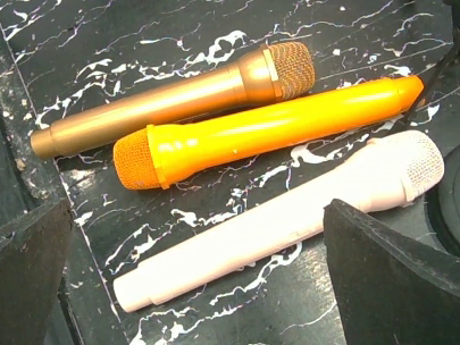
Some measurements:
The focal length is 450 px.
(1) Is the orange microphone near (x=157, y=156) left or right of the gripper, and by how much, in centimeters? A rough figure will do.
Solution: Left 3 centimeters
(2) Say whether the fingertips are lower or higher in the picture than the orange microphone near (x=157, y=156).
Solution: Lower
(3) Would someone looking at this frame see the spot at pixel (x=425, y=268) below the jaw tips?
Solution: Yes
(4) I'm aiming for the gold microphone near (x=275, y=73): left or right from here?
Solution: Right
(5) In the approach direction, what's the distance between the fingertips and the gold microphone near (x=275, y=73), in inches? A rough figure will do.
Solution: 7 inches
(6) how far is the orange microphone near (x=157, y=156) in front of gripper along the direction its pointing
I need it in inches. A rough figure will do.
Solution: 5 inches
